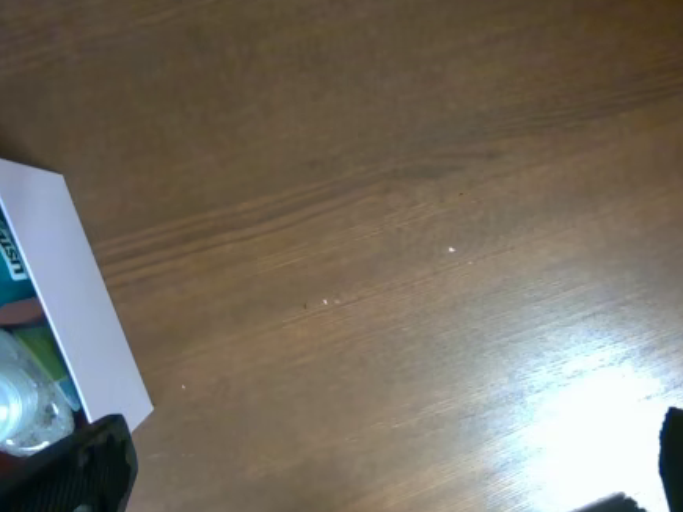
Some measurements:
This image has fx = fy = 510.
**Question:** depth from camera for the spot at pixel (291,333)
A: 40.4 centimetres
B: 20.0 centimetres
C: 9.9 centimetres
**Answer:** A

**Question:** Please estimate how far the spot at pixel (415,57) lies from the spot at pixel (291,333).
A: 85.9 centimetres
B: 24.0 centimetres
C: 45.4 centimetres
**Answer:** B

**Question:** From where the camera sits, does the spot at pixel (363,511) lie nearer than the spot at pixel (46,201)?
A: Yes
B: No
**Answer:** B

**Question:** In this picture, how far from the camera is the spot at pixel (365,308)?
A: 72.0 centimetres
B: 40.6 centimetres
C: 127.6 centimetres
**Answer:** B

**Question:** The spot at pixel (270,58) is how far from the camera?
A: 96.9 centimetres
B: 39.8 centimetres
C: 62.1 centimetres
**Answer:** B

